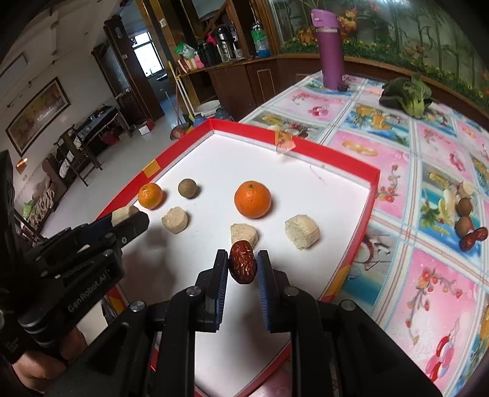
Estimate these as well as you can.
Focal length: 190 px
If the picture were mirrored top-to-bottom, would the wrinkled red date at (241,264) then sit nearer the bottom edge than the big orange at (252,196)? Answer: no
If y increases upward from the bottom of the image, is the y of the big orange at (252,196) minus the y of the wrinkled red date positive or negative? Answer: positive
